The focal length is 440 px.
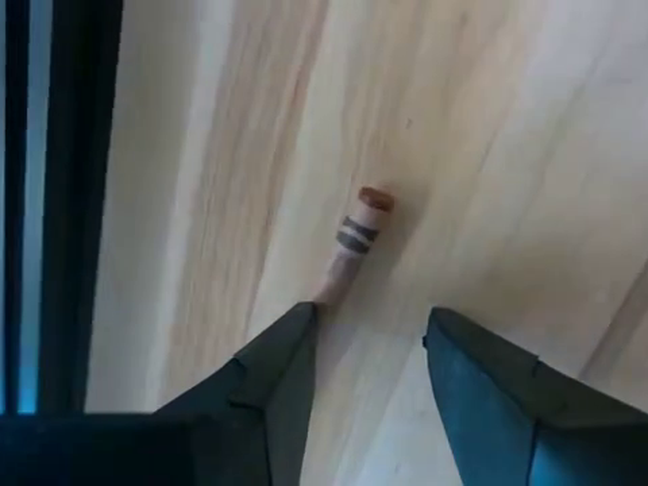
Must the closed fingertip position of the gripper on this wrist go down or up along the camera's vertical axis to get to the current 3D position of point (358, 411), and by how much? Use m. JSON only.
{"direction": "down", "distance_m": 0.020}

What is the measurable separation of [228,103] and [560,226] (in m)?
0.07

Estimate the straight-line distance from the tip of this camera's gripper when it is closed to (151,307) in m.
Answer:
0.06

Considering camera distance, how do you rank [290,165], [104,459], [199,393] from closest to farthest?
1. [104,459]
2. [199,393]
3. [290,165]

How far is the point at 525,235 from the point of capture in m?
0.08

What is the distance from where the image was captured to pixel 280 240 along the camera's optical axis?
0.10m

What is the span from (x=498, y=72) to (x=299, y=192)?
0.04 meters

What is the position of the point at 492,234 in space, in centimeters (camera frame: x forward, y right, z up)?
(8.2, 3.2, 0.2)

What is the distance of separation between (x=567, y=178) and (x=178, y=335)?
9.4cm

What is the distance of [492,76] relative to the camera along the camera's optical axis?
7.5 cm

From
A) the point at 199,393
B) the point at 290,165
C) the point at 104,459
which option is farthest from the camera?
the point at 290,165

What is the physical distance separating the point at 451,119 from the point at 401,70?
0.041 ft

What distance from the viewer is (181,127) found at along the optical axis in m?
0.10

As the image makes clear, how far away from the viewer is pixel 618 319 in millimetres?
80

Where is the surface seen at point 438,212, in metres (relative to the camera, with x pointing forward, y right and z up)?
(0.084, 0.022, 0.006)

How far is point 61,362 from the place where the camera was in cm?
12.7

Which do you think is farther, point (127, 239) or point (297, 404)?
point (127, 239)

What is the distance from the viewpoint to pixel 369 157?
85mm

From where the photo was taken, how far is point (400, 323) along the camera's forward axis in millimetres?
93

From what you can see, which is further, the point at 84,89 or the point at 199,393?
the point at 84,89

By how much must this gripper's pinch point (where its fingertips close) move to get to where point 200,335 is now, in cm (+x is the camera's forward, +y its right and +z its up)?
(0.1, -4.3, -0.3)

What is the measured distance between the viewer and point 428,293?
0.09 meters

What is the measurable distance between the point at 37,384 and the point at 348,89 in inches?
4.72

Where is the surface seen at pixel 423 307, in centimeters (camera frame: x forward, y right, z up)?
(9.1, 2.1, -1.3)

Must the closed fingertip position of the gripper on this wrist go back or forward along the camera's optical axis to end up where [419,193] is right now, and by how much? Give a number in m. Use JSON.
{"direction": "back", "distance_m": 0.025}

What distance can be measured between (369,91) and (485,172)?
1.03 inches
